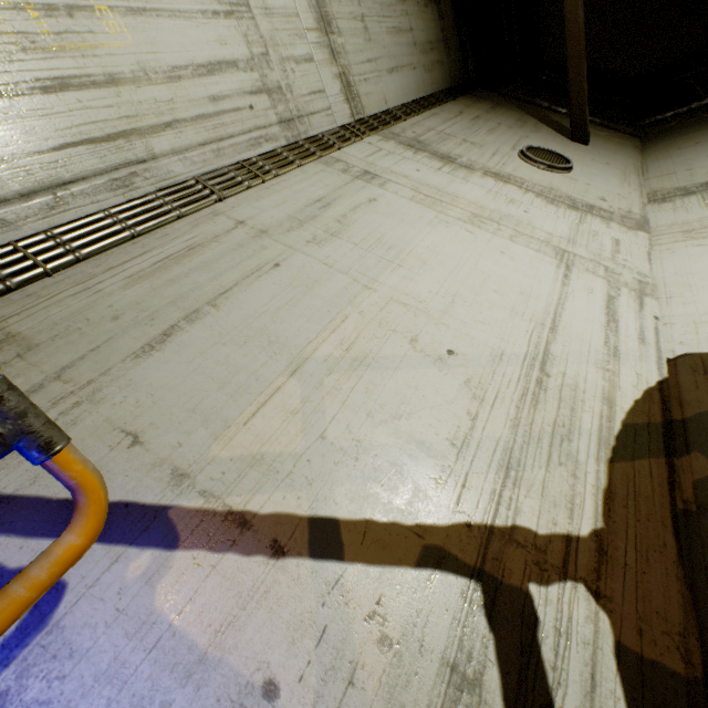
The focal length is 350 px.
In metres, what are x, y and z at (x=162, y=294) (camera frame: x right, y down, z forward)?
(-1.21, -0.37, 2.22)

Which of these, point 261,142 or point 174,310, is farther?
point 261,142

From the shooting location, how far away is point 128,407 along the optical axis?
5.55 ft

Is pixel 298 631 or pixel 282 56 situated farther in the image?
pixel 282 56

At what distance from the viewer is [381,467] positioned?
1695 mm

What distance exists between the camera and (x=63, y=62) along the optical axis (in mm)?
2436

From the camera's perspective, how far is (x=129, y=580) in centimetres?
126

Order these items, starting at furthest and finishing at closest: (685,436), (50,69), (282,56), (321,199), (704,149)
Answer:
(704,149), (282,56), (321,199), (50,69), (685,436)

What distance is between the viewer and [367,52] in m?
5.30

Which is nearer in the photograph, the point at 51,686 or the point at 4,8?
the point at 51,686

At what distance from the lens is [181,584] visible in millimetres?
1274

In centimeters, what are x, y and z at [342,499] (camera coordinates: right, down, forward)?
(-5, 64, 157)

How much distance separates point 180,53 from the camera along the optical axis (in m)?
3.08

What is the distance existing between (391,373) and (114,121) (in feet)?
9.27

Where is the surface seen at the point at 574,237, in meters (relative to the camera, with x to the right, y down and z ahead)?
(2.36, -1.25, 3.79)

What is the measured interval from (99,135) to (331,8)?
3.91 m

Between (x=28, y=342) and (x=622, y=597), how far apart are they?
9.97 feet

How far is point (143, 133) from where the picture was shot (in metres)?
2.84

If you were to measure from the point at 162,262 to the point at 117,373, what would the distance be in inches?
37.9

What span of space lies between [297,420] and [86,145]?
8.42 feet

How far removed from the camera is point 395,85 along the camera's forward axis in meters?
5.95

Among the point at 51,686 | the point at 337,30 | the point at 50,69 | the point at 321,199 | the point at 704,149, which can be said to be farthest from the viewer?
the point at 704,149

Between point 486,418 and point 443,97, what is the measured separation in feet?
24.1
